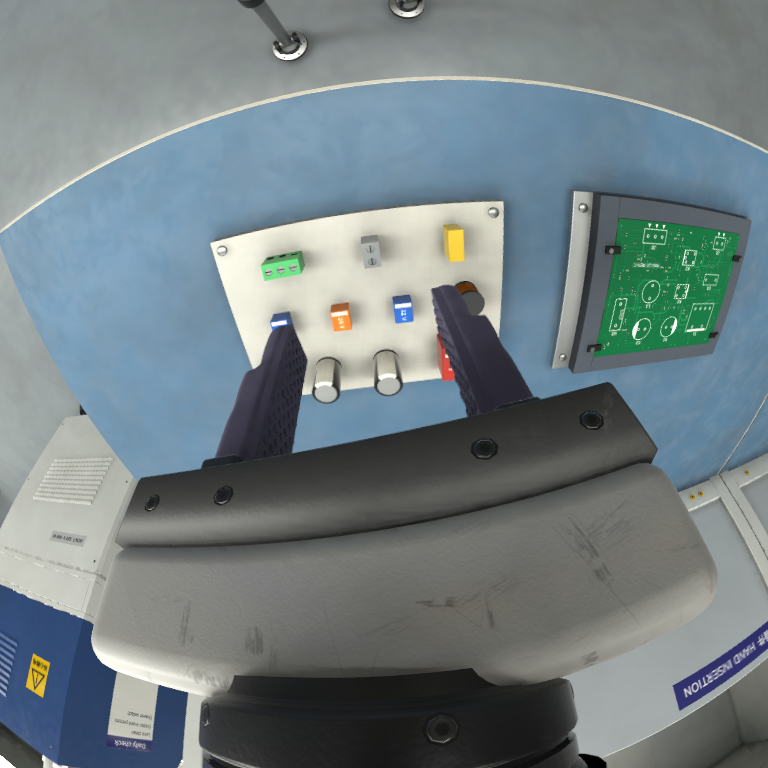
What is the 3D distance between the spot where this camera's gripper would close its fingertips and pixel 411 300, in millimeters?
152

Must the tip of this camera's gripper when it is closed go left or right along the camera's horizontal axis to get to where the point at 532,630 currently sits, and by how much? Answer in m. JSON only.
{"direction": "right", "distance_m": 0.026}

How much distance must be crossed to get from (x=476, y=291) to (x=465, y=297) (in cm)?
1.1

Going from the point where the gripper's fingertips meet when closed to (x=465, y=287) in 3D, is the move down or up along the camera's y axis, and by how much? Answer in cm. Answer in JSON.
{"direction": "up", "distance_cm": 5.5}

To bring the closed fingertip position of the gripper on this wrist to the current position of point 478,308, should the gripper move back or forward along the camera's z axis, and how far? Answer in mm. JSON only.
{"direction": "forward", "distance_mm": 137}

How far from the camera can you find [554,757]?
0.078ft

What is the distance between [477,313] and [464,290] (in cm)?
2.2

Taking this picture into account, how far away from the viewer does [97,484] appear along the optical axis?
94.2 centimetres

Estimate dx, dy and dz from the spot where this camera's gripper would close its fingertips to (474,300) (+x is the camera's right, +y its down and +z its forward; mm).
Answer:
(81, -43, 132)

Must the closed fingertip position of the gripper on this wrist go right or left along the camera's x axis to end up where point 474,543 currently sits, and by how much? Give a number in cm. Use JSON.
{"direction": "right", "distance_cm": 2.0}

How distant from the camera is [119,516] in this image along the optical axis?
84.8 centimetres

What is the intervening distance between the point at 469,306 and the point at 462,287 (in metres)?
0.02

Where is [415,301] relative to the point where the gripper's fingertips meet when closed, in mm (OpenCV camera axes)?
(35, -47, 157)

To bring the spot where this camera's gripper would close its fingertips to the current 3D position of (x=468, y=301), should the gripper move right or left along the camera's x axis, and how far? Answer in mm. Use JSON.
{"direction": "right", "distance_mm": 76}

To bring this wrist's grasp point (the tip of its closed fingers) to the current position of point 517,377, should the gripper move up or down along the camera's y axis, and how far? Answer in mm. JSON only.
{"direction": "down", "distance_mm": 23}

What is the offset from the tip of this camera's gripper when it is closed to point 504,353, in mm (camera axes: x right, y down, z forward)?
(42, 16, -52)

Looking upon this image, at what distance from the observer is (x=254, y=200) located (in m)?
0.25

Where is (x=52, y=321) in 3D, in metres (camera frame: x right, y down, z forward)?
(-0.384, -0.072, 0.293)

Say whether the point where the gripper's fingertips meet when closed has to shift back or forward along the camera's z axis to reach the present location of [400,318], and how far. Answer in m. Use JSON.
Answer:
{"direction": "forward", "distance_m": 0.149}

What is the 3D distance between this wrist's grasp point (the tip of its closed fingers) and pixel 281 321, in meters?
0.17
